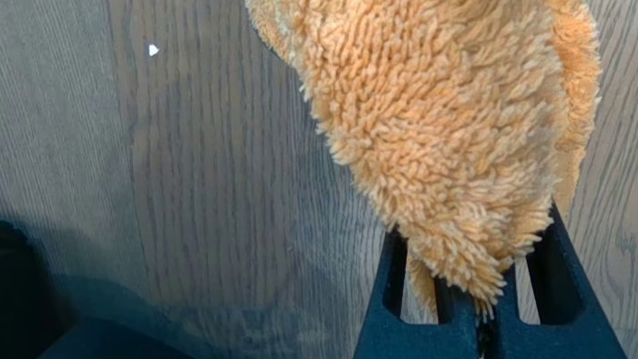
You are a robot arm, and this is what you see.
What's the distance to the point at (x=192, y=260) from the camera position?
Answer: 20.0 inches
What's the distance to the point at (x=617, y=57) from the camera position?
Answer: 15.0 inches
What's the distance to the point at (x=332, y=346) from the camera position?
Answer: 20.8 inches
